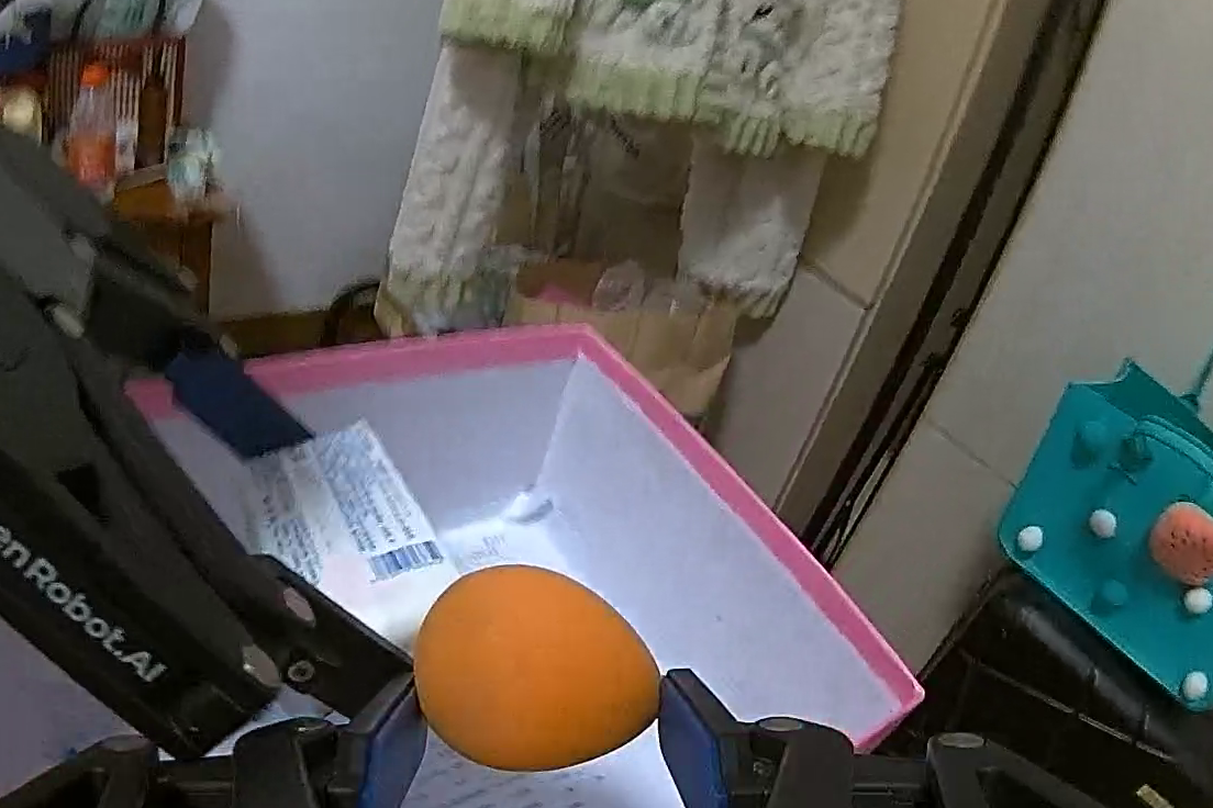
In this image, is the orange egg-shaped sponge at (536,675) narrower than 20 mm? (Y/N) N
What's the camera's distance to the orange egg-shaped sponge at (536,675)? 141 mm
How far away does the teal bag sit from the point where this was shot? 520 mm
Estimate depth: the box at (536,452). 365 mm
